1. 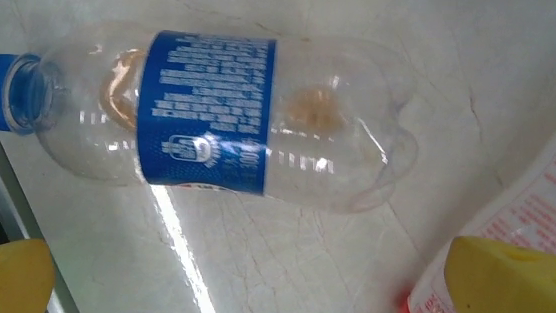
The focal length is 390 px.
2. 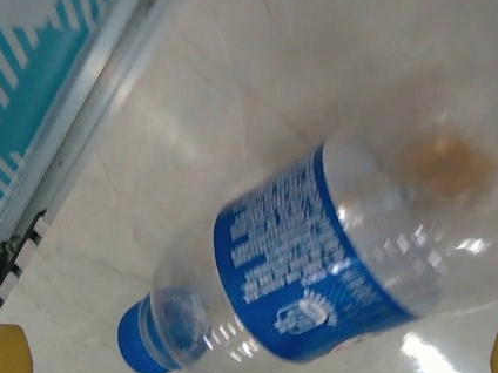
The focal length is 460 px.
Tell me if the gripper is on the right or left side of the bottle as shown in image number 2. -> left
